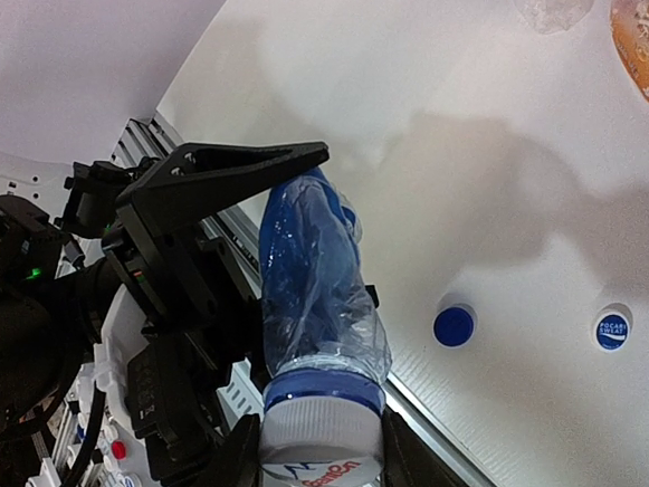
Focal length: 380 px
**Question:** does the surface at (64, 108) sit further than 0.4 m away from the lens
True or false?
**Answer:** True.

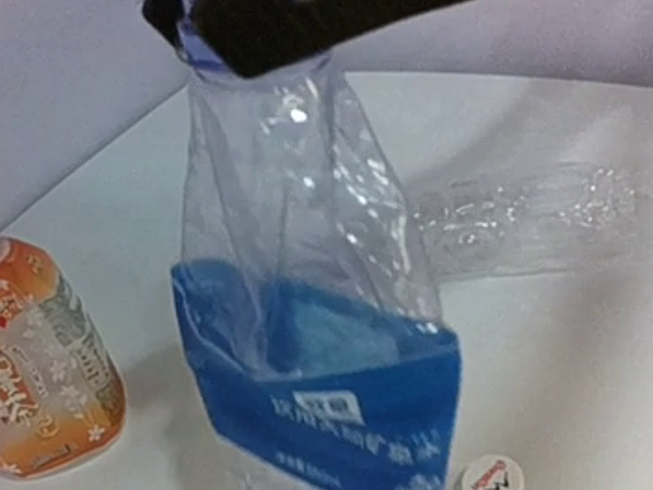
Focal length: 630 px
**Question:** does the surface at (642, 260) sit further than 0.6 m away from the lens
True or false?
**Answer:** False.

